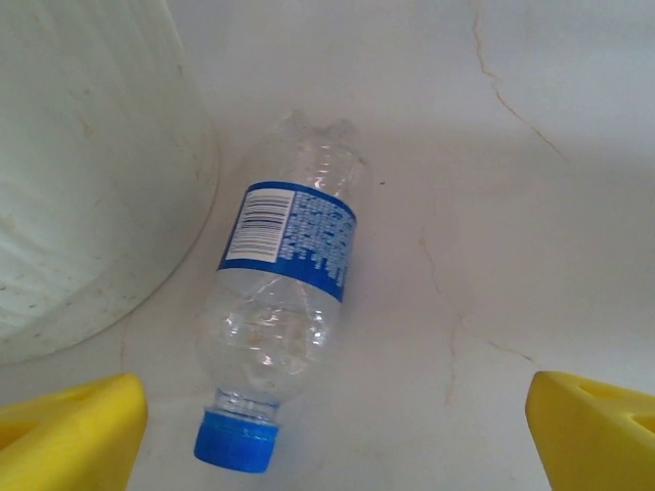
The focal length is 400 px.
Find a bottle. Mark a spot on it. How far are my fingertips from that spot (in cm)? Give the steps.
Where the fingertips would meet: pixel (334, 394), depth ≈ 9.4 cm
Bottle: pixel (273, 306), depth ≈ 15.5 cm
Forward = object depth - fingertip depth = 15.5 - 9.4 = 6.1 cm
Right of the fingertips ≈ -2.2 cm
Down from the fingertips ≈ -1.1 cm
Total distance = sqrt(forward^2 + right^2 + down^2) = sqrt(6.1^2 + (-2.2)^2 + (-1.1)^2) = 6.6 cm
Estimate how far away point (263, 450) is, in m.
0.15
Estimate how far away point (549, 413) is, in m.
0.09
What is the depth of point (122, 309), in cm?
20.6
